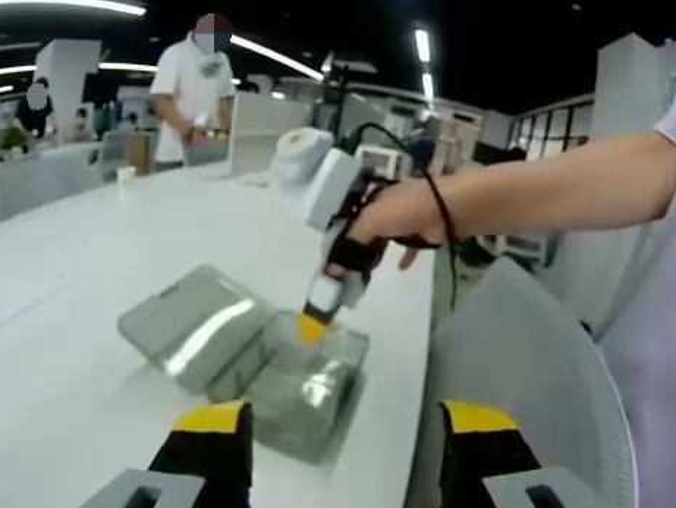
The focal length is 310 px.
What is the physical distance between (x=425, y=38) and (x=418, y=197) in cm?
497.7

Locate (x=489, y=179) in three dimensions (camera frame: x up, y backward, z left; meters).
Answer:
(0.056, -0.207, -0.111)

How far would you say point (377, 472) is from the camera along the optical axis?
0.234m

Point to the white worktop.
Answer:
(18,356)

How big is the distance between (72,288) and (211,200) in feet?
1.915

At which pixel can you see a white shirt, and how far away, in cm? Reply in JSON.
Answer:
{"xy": [189, 88], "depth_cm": 133.5}

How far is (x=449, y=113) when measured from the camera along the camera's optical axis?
563.4 centimetres

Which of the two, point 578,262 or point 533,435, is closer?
point 533,435

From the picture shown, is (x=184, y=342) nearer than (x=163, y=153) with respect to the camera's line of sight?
Yes

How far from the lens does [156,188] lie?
3.230ft

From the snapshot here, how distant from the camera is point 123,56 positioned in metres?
3.586

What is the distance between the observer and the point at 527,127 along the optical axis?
5265 millimetres

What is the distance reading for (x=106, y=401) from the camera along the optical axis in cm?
23.2

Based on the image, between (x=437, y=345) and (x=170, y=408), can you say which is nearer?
(x=170, y=408)

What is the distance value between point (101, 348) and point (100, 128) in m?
3.944

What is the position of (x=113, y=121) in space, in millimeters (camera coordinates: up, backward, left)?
(1696, -2888, 2776)

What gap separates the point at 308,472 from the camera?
0.226 meters

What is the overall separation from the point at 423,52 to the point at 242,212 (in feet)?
16.165

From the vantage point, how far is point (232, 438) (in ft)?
0.249
